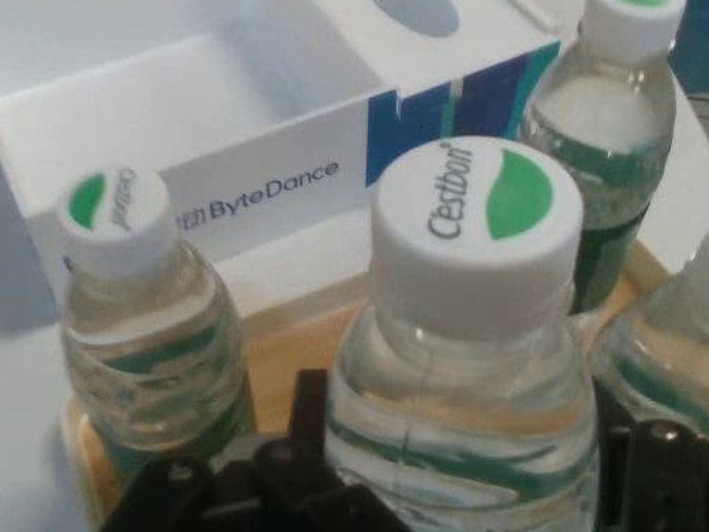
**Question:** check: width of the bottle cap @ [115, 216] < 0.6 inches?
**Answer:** nope

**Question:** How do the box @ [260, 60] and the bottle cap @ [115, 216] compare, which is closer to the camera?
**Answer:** The bottle cap is the nearer one.

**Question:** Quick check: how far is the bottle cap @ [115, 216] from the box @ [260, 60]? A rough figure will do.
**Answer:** I get 36 centimetres.

